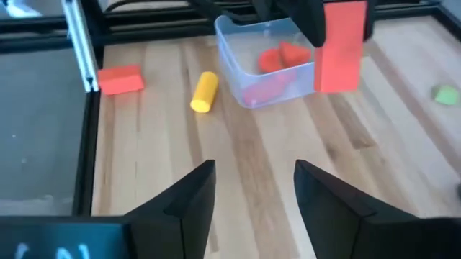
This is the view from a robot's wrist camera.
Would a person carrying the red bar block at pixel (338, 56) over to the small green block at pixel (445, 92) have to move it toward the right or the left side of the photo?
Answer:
Right.
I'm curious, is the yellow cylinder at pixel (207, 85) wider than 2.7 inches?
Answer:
No.
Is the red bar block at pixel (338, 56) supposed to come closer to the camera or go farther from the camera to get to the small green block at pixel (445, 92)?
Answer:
Farther.
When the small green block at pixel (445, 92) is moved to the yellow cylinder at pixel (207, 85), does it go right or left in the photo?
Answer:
Left.
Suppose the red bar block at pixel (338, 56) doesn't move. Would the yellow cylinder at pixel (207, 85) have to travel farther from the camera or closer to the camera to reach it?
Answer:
Closer.
